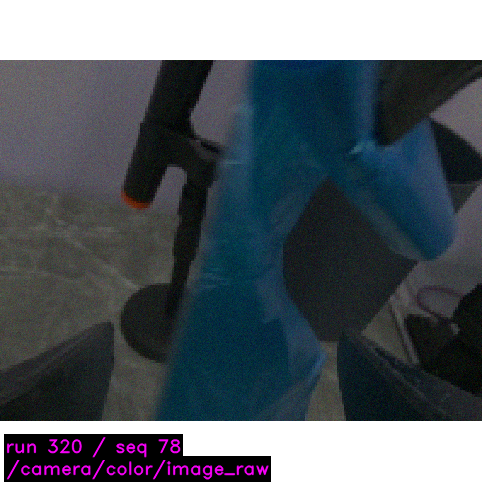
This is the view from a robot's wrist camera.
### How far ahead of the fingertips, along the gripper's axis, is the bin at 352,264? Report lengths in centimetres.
22.8 centimeters

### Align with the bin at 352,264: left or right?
Right

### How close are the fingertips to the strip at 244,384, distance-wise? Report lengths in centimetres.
4.2 centimeters

